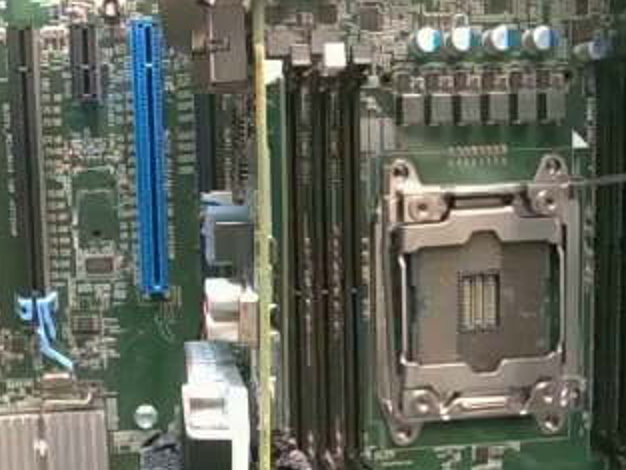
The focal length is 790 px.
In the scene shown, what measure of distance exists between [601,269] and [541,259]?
0.023 metres

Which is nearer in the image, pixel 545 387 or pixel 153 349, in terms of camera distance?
pixel 153 349

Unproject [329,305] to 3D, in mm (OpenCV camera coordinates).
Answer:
(5, 25, 281)

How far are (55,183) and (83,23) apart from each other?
0.054 meters

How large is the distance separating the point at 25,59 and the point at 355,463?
0.592 ft

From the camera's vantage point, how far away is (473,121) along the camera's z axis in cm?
28.5

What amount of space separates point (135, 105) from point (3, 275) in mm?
74

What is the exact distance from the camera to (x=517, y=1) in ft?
0.951

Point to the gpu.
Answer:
[219,435]

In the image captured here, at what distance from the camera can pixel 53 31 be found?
0.253 metres

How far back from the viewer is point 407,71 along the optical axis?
0.928 feet

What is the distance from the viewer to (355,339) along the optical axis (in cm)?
28.4

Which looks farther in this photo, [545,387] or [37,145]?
[545,387]

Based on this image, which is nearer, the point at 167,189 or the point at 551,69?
the point at 167,189

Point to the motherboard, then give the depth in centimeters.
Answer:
[85, 223], 26.2 centimeters

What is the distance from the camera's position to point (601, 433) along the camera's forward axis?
0.308 meters

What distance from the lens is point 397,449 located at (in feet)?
0.969

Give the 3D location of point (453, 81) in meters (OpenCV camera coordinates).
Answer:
(0.048, -0.054, 0.286)

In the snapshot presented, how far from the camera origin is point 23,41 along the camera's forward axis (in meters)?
0.244
